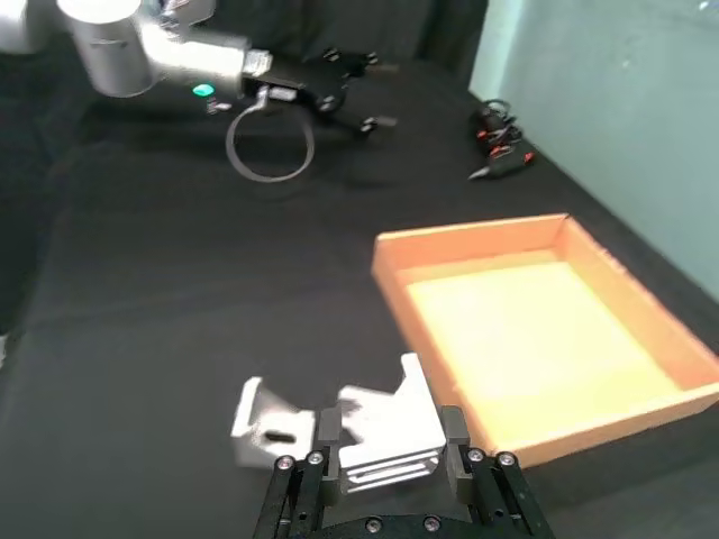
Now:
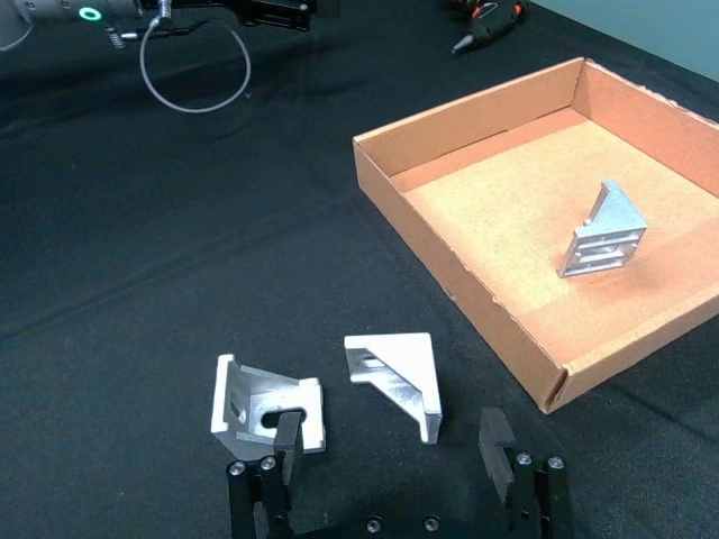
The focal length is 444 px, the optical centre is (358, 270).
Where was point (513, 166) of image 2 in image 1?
[497, 285]
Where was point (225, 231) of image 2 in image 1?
[261, 279]
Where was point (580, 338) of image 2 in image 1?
[515, 430]
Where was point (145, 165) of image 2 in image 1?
[206, 207]
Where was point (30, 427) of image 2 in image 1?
[83, 396]
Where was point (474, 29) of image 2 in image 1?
[490, 165]
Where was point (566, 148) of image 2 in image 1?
[540, 281]
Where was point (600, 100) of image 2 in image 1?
[573, 250]
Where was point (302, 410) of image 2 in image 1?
[294, 436]
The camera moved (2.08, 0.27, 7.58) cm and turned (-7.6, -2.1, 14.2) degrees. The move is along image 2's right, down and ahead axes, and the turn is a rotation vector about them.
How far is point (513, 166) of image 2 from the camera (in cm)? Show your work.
Match in image 1: (497, 285)
Lens distortion: small
Corrected for the turn = (497, 285) rotated by (7.6, 2.1, -14.2) degrees = (508, 189)
Parallax in y = 189 - 166 = 23 px
Pixels from centre = 189 - 270 = -81 px
Depth = (focal length × move down - pixels from centre × move ahead) / parallax = (444 × 0.27 - (-81) × 7.58) / 23 = (119.88 - (-613.98)) / 23 = 733.86 / 23 = 31.9 cm
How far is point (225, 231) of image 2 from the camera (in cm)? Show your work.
Match in image 1: (261, 279)
Lens distortion: small
Corrected for the turn = (261, 279) rotated by (7.6, 2.1, -14.2) degrees = (275, 242)
Parallax in x = 275 - 225 = 50 px
Pixels from centre = 275 - 358 = -83 px
Depth = (focal length × move right - pixels from centre × move ahead) / parallax = (444 × 2.08 - (-83) × 7.58) / 50 = (923.52 - (-629.14)) / 50 = 1552.66 / 50 = 31.1 cm
